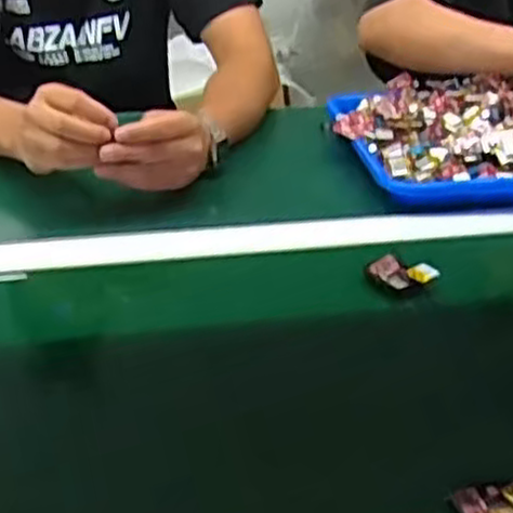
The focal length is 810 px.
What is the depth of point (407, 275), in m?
0.691
